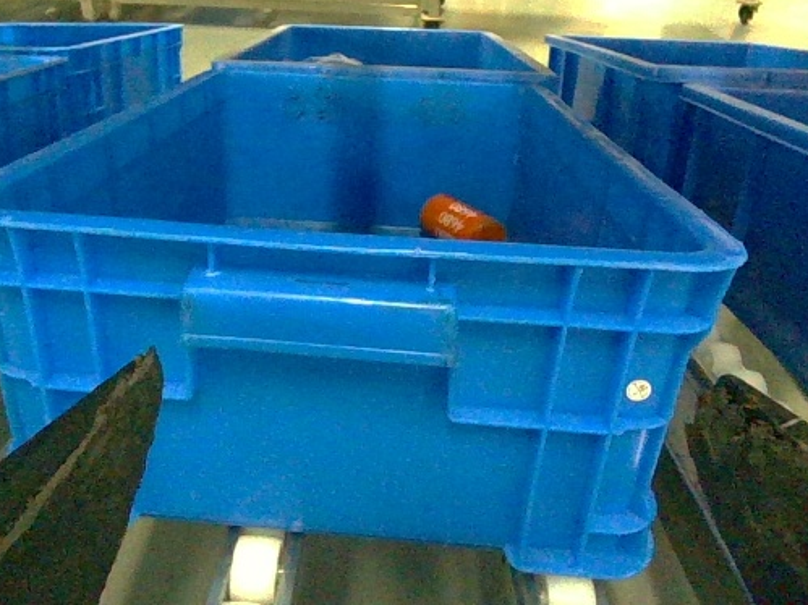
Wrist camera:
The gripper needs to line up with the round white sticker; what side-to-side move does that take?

Right: 10.6cm.

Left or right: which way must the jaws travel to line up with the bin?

Left.

